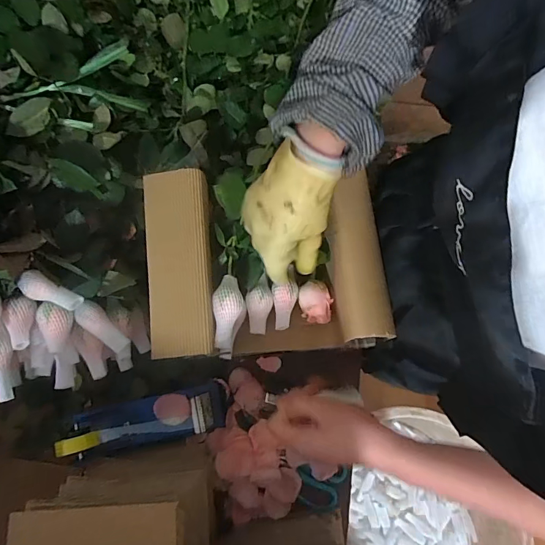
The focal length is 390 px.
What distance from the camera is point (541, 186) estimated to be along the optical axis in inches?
8.72

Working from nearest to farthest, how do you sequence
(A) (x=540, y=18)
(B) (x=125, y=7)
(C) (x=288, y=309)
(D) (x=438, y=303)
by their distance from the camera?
(A) (x=540, y=18), (D) (x=438, y=303), (C) (x=288, y=309), (B) (x=125, y=7)

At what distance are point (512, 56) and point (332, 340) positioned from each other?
347mm

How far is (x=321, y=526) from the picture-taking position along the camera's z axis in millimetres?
476

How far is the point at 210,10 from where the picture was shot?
0.694 meters

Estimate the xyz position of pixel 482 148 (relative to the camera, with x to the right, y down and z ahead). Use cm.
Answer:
(13.5, -8.0, 24.9)

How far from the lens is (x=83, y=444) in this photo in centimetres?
43.4

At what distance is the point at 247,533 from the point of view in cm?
48.3

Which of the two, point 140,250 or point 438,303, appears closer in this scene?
point 438,303

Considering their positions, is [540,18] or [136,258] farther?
[136,258]

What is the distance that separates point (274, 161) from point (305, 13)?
42.3 cm

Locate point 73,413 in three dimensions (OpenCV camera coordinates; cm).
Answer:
(-28.2, 20.0, 54.8)

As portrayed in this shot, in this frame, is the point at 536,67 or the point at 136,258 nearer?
the point at 536,67

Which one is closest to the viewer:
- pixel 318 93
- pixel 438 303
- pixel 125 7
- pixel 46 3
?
pixel 318 93

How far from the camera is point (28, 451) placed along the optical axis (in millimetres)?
543

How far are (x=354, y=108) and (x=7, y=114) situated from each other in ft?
1.432

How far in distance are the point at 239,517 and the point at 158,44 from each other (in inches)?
29.64

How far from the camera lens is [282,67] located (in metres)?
0.621

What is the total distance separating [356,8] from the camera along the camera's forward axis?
0.328 m

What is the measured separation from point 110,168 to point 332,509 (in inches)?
21.37

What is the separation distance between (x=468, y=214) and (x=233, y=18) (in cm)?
61.7

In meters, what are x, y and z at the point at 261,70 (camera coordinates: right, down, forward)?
(-0.018, -0.342, 0.655)

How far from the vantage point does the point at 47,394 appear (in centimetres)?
57.6
